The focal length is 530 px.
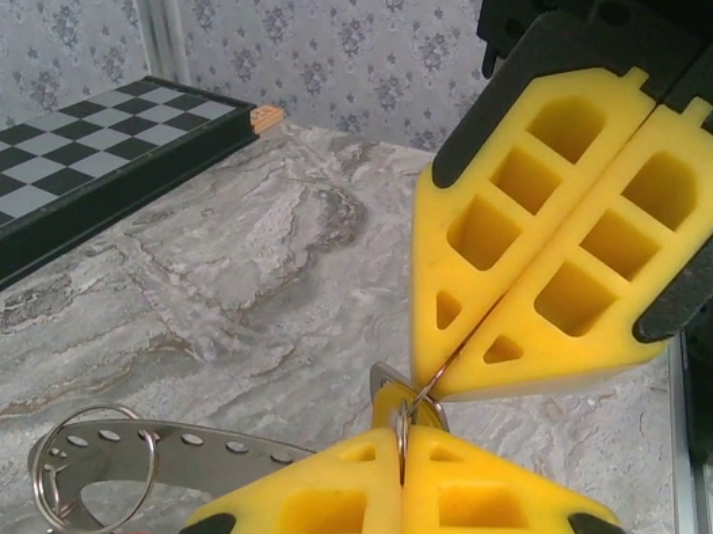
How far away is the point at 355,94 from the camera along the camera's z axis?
75.3cm

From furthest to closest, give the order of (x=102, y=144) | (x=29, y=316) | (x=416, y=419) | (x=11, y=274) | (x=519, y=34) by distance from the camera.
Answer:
(x=102, y=144) → (x=11, y=274) → (x=29, y=316) → (x=519, y=34) → (x=416, y=419)

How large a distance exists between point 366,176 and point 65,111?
35.1 cm

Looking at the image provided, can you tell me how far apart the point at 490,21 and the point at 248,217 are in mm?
431

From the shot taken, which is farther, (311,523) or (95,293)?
(95,293)

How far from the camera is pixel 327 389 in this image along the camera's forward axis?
37.4cm

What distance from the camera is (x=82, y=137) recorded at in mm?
575

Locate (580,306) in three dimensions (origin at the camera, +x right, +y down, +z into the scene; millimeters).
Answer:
(39, 7, 91)

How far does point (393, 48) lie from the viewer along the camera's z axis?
693 mm

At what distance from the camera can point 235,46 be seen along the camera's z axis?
792mm

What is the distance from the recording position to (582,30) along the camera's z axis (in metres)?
0.091

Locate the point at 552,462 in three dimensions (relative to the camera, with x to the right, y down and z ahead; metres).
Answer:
(0.124, 0.124, 0.330)

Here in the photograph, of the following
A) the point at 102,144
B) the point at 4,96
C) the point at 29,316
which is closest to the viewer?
the point at 29,316

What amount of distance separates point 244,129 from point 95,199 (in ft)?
0.700

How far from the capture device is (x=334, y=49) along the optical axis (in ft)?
2.395

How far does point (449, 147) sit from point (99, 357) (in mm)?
371

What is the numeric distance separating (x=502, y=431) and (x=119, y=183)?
410 millimetres

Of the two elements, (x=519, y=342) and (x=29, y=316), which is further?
(x=29, y=316)

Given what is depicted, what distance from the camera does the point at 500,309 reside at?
90mm

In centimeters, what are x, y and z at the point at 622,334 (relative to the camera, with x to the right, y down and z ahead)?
(4.3, 1.1, 8.4)

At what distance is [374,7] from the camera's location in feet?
2.211

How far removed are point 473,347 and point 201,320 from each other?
36.3 centimetres
